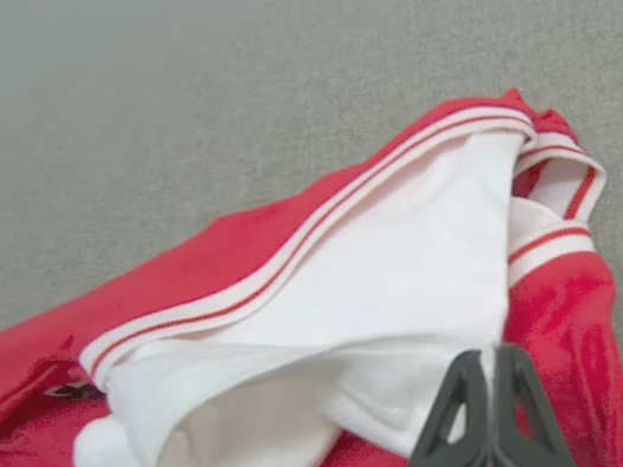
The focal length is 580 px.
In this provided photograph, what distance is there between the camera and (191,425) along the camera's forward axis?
5.80 inches

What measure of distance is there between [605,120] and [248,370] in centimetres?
14.0

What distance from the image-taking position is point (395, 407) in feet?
0.41

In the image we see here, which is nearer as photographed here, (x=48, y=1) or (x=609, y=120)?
(x=609, y=120)

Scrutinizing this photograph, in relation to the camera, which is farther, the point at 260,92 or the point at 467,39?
the point at 260,92

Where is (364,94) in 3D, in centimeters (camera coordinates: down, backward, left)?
(-6.1, -26.2, -2.3)

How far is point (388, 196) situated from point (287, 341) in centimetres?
4.6

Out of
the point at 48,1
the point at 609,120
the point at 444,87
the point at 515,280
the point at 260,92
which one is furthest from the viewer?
the point at 48,1

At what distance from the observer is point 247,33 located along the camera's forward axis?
1.172ft

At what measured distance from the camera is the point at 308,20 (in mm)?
331

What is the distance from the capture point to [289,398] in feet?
0.47

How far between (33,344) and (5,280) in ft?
0.41

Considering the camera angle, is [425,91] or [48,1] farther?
[48,1]

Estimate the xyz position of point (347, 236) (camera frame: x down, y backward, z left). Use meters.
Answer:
(0.001, -0.159, -0.010)

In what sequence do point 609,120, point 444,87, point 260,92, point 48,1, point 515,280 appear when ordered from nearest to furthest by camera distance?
point 515,280 → point 609,120 → point 444,87 → point 260,92 → point 48,1

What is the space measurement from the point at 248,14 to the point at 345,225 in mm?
251

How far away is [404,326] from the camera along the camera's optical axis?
4.97 inches

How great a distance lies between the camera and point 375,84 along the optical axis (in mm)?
262

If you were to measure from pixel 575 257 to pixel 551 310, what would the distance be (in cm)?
1.4

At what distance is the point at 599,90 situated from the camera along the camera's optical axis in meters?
0.19

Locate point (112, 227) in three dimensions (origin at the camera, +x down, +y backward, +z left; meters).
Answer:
(-0.002, -0.306, 0.089)

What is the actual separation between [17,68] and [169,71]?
602 millimetres

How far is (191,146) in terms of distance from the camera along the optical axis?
31.1 centimetres
